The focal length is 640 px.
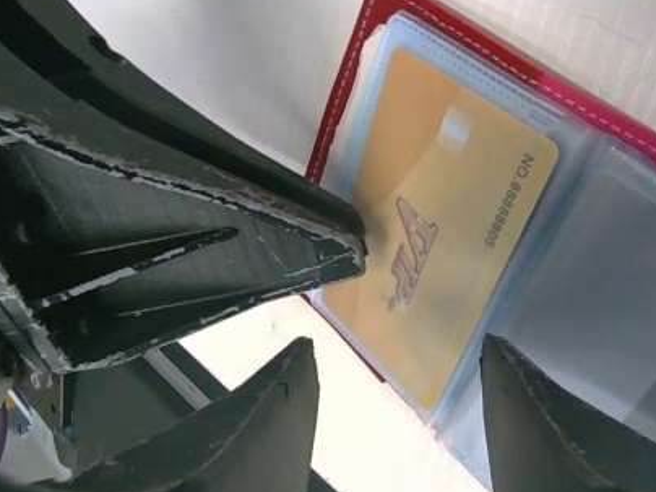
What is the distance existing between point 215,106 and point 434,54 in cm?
10.2

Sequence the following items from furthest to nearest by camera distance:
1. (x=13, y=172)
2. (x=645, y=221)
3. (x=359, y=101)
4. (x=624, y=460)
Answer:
(x=359, y=101), (x=13, y=172), (x=645, y=221), (x=624, y=460)

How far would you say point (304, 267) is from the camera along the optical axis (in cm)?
17.1

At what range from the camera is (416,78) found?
0.17 m

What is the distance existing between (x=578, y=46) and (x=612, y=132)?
0.02 meters

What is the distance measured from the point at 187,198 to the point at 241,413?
7.2cm

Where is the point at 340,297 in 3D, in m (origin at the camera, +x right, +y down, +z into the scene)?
(0.004, 0.016, 0.201)

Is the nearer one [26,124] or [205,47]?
[26,124]

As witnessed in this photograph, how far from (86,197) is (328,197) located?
6.2 cm

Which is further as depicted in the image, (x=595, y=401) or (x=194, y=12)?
(x=194, y=12)

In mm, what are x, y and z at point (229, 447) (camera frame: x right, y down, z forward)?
(-13, 26, 84)

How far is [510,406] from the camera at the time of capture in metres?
0.11

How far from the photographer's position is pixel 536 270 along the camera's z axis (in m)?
0.15

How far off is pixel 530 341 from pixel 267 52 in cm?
12.8

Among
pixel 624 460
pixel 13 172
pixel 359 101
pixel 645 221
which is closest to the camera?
pixel 624 460

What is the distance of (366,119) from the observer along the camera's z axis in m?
0.18

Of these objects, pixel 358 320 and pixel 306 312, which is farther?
pixel 306 312

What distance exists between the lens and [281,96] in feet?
0.70

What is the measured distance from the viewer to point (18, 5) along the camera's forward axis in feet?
0.48

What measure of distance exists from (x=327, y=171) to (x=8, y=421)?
390 millimetres

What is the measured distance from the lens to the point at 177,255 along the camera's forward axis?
0.16 m

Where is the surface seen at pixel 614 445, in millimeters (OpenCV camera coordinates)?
(38, 26, 78)

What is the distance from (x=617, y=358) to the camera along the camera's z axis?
135 mm
